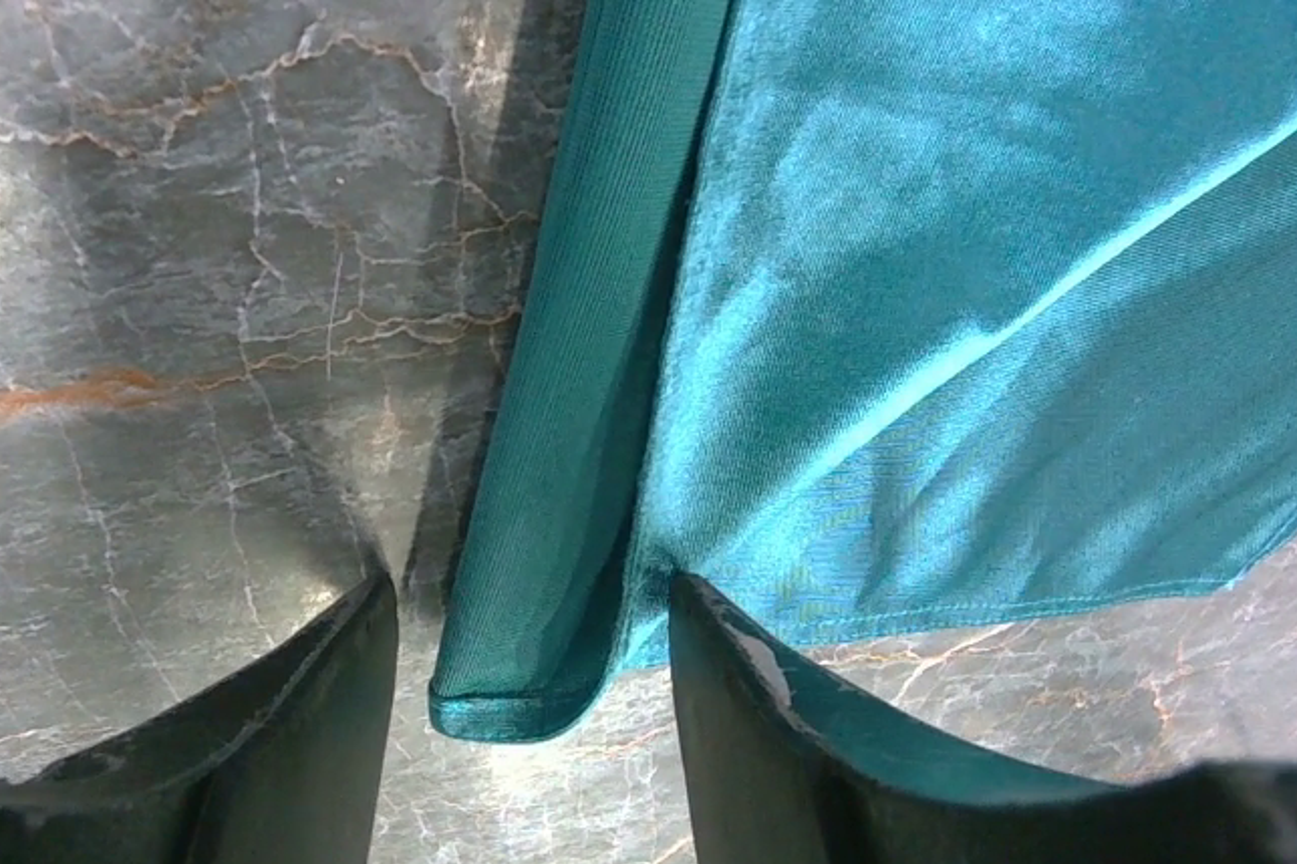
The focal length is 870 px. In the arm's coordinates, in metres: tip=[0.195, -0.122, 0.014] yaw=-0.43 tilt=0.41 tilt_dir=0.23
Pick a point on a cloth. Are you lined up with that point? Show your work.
Cloth: pixel (943, 373)
Spot straight below the gripper: (528, 595)
Offset right in the image ≈ 0.073 m
Offset up in the image ≈ 0.031 m
Image right, in the arm's axes = (cos(yaw), sin(yaw)) = (cos(-0.43), sin(-0.43)) = (0.909, -0.417)
Image up, in the arm's axes = (-sin(yaw), cos(yaw)) = (0.417, 0.909)
Move = offset right × image right + offset up × image up = 0.073 × (0.909, -0.417) + 0.031 × (0.417, 0.909) = (0.079, -0.002) m
Goal = tip + move = (0.195, -0.122) + (0.079, -0.002) = (0.274, -0.124) m
Length of the move = √(0.079² + (-0.002)²) = 0.079 m
Lined up (within 0.02 m)? 0.079 ≥ 0.02, so no
